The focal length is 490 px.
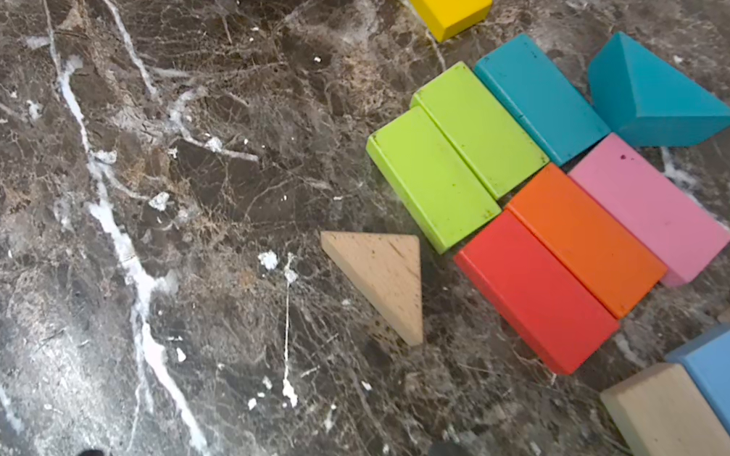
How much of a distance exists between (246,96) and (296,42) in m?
0.040

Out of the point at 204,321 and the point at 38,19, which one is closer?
the point at 204,321

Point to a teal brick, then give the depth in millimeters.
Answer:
(541, 98), 245 millimeters

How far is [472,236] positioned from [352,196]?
0.057 m

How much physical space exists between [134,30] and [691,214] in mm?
284

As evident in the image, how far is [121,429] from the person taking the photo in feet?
0.681

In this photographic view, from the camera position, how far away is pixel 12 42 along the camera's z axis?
247 millimetres

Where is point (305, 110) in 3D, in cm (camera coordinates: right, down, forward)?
(-3.2, -5.8, 25.1)

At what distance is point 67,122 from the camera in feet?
0.781

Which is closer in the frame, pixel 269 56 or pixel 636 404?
pixel 636 404

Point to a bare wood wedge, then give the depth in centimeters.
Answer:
(383, 283), 20.4 centimeters

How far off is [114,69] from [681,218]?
281 millimetres

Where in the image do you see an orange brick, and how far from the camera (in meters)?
(585, 239), 0.230 meters

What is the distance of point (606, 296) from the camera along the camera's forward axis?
0.738ft

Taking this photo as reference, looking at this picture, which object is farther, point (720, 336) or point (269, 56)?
point (269, 56)

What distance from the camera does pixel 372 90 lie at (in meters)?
0.257

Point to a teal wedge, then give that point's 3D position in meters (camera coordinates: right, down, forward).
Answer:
[654,98], at (0.119, -0.053, 0.232)

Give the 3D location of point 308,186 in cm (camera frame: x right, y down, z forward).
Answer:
(-3.0, -2.0, 24.1)

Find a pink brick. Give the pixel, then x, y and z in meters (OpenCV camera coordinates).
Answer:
[648,208], at (0.117, -0.009, 0.236)

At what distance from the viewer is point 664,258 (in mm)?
231

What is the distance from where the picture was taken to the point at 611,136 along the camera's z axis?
0.243 metres

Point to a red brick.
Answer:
(538, 290)

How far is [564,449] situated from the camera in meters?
0.224
